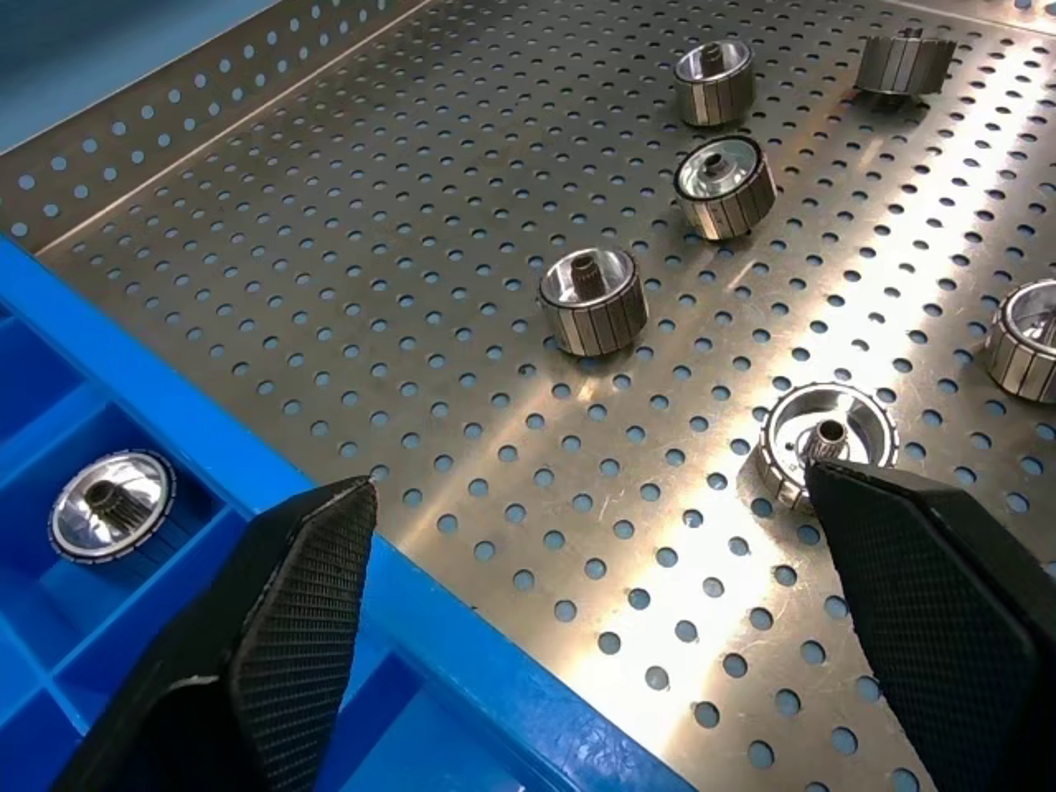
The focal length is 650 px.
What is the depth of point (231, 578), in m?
0.07
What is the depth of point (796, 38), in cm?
34.2
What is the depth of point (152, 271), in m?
0.29
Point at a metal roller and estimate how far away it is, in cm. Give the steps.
Position in the image: (723, 182)
Edges: (685, 208), (767, 167)
Apparent span = sqrt((767 - 685)^2 + (208 - 167)^2) = 92 px
Real span: about 3.4 cm
Distance from the camera = focal length * real span / apparent span = 650 * 3.4 / 92 = 24.0 cm
